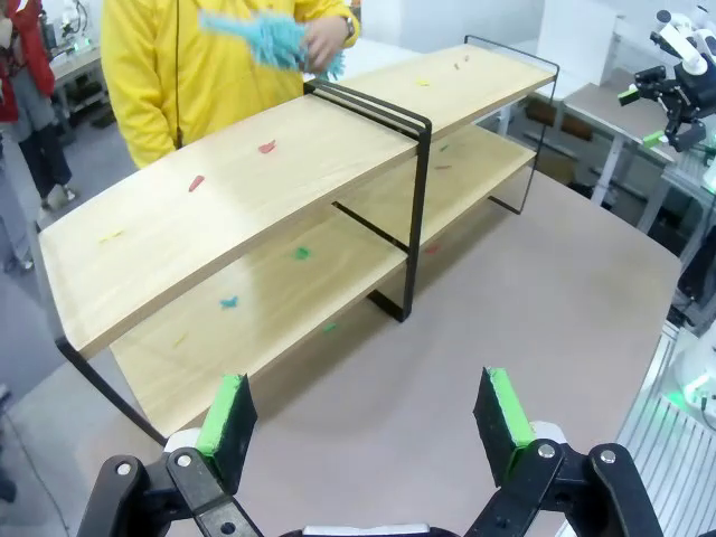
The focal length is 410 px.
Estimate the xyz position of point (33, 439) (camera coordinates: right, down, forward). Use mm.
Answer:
(-1292, 662, 1204)

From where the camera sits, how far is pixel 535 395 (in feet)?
2.065

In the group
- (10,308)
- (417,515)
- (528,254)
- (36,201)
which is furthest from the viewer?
(36,201)

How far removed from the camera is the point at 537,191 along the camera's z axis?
109.7 centimetres

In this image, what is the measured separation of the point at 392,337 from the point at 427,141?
364 mm

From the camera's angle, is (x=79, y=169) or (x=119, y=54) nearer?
(x=119, y=54)

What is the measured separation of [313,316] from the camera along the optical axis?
1.766 ft

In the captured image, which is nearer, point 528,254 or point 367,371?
point 367,371

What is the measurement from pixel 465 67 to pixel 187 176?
22.50 inches

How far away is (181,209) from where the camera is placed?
15.37 inches

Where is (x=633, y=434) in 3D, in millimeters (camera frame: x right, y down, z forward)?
(533, 294, 587)

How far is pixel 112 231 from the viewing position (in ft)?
1.199

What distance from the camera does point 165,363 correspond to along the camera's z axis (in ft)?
1.565

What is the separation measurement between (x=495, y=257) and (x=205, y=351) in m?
0.662

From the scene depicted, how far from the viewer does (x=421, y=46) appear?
6.516 feet

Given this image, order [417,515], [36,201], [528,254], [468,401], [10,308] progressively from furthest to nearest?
[36,201] > [10,308] > [528,254] > [468,401] > [417,515]

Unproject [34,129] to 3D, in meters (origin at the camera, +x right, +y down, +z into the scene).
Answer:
(-1.917, -0.902, 1.822)

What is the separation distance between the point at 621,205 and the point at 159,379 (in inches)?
85.42

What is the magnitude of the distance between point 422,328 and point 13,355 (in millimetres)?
1969

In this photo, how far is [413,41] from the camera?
6.436 feet

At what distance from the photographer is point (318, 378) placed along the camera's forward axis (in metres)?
0.649

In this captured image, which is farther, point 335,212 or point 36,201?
point 36,201

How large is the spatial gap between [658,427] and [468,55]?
0.864 meters
